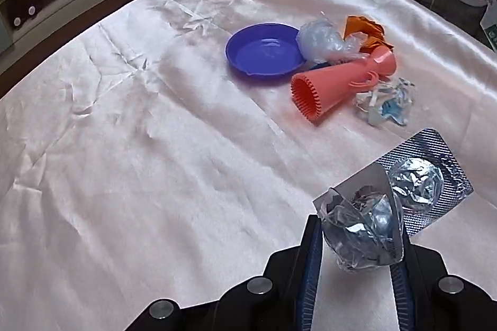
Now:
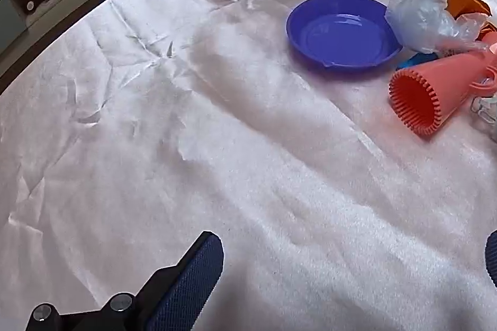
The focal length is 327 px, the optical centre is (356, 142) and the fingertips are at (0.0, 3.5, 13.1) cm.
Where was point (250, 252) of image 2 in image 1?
[188, 195]
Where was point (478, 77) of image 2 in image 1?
[359, 78]
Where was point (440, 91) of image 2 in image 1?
[322, 89]
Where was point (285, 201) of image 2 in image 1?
[214, 163]
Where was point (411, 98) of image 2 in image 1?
[303, 95]
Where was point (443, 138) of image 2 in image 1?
[330, 123]
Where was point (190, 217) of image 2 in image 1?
[151, 174]
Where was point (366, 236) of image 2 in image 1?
[266, 187]
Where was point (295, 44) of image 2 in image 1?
[230, 60]
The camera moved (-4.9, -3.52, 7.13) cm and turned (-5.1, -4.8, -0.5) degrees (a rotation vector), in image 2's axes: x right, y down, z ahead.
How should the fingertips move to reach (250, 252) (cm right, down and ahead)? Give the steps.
In image 1: (188, 195)
Lens distortion: significant, but it mostly cancels in the depth
Without the rotation = (188, 195) rotated by (5.1, 4.8, 0.5) degrees = (222, 163)
Parallax in y = 163 - 252 = -89 px
Pixels from centre = 163 - 142 = 21 px
Depth = (focal length × move down - pixels from centre × move ahead) / parallax = (327 × (-3.52) - 21 × 7.13) / (-89) = (-1151.04 - 149.73) / (-89) = -1300.77 / (-89) = 14.6 cm
Right of the camera ≈ -5.2 cm
Down from the camera ≈ 5.3 cm
From the fingertips = (right, down, depth) - fingertips = (-5.2, 5.3, 14.6) - (0.0, 3.5, 13.1) = (-5.2, 1.8, 1.5) cm
Is that point where the fingertips would close? no
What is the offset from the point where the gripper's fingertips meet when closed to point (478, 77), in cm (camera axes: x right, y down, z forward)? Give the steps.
In image 1: (359, 78)
Lens distortion: too large to triangulate
Estimated depth ≈ 18.2 cm
Right of the camera ≈ 7.2 cm
Down from the camera ≈ -3.9 cm
From the fingertips = (right, down, depth) - fingertips = (7.2, -3.9, 18.2) - (0.0, 3.5, 13.1) = (7.2, -7.4, 5.1) cm
Is that point where the fingertips would close? no
